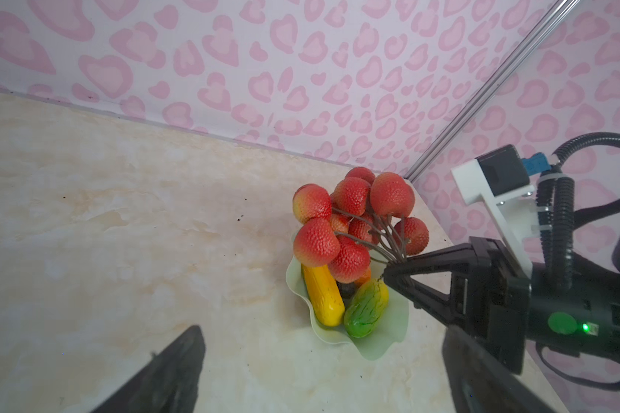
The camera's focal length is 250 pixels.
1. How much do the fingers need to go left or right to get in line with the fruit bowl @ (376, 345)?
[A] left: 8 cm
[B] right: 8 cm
B
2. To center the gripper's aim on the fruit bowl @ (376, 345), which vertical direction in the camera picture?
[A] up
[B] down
B
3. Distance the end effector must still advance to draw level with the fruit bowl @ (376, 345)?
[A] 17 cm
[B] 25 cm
A
